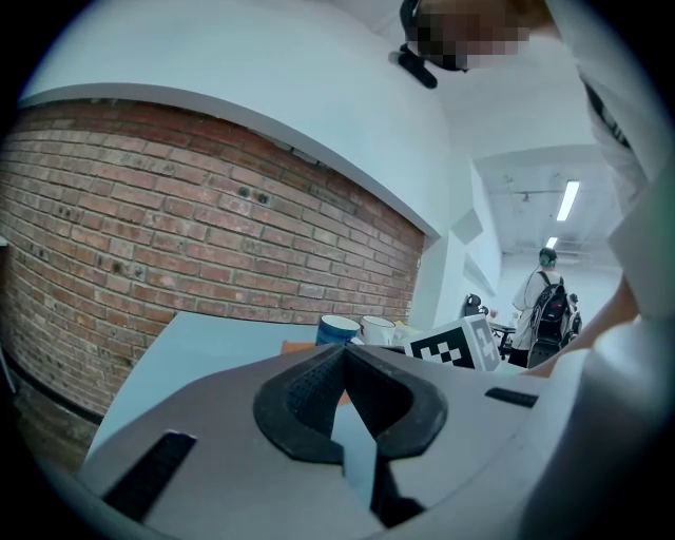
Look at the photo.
(1) I'm trying to tell which is farther from the camera, the spot at pixel (281, 186) or the spot at pixel (335, 331).
Solution: The spot at pixel (281, 186)
(2) depth from camera for the spot at pixel (310, 336)
Measure in centimetres.
Solution: 54.1 centimeters
(3) Is the spot at pixel (426, 326) less than 60 centimeters out from the lens? Yes or no?
Solution: No
(4) Camera-to-spot at pixel (416, 166) range (centimetres)?
Solution: 75.6 centimeters
